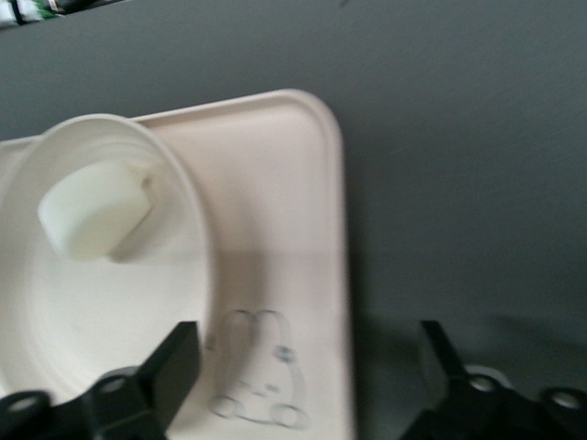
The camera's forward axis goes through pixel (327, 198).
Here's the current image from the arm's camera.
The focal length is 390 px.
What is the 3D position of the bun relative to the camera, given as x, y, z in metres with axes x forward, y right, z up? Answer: (0.211, -0.124, -0.008)
